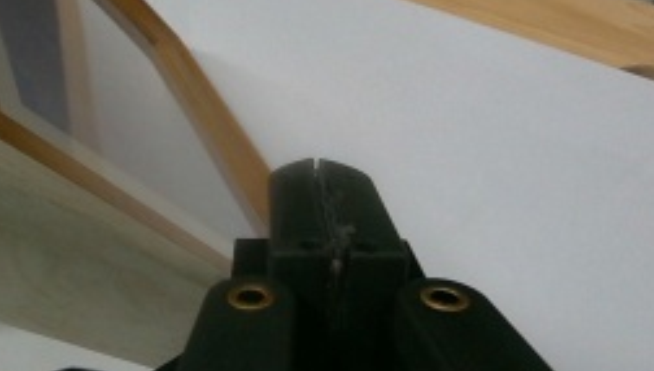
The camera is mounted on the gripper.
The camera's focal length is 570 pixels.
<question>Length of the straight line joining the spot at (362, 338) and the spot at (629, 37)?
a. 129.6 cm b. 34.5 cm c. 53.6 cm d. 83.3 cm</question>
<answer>b</answer>
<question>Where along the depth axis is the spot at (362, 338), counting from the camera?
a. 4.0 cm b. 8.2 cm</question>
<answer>b</answer>
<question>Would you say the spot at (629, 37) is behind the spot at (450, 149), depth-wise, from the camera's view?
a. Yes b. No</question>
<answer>a</answer>
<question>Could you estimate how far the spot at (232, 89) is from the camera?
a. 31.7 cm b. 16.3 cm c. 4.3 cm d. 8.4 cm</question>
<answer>a</answer>
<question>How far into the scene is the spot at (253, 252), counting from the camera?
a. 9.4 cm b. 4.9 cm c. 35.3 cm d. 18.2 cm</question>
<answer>a</answer>
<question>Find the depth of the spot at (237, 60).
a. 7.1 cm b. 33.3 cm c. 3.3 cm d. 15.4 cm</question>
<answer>b</answer>
